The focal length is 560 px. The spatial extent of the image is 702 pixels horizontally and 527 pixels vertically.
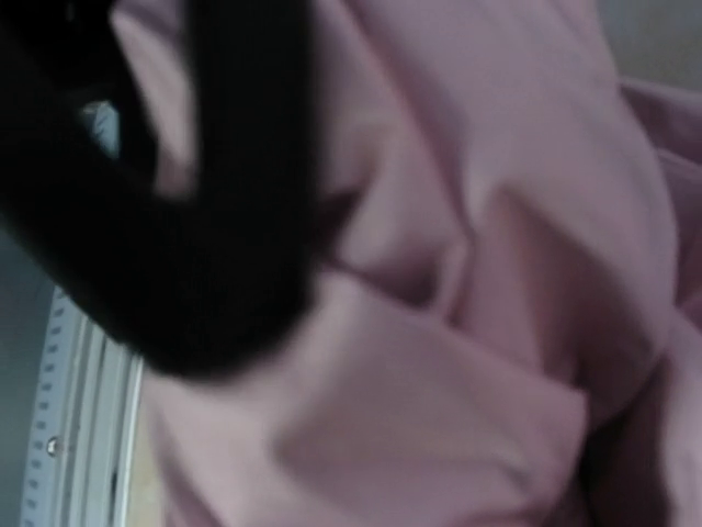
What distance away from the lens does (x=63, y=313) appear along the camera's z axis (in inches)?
11.76

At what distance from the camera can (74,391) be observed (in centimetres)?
26.1

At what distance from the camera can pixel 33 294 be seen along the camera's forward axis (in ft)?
1.153

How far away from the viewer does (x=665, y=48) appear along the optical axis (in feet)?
0.339

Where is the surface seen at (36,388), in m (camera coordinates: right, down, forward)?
(-0.185, 0.074, 0.306)

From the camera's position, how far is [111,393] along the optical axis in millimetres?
234

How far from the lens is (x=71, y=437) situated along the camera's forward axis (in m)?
0.252

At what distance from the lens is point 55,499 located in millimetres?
249

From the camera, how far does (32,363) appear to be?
1.061ft

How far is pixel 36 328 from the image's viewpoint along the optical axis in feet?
1.088
